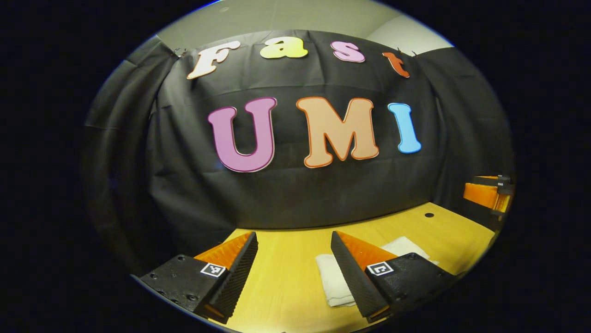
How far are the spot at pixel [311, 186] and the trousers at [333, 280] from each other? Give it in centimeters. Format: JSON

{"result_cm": 39.4}

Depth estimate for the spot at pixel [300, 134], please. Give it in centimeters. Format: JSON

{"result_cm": 53.5}

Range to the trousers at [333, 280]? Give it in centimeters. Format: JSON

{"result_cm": 27.1}

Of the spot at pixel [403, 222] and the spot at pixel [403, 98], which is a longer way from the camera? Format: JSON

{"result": "spot at pixel [403, 98]"}

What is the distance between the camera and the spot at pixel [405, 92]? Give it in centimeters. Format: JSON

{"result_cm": 56.4}

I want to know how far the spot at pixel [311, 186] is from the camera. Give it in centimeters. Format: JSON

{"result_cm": 57.3}

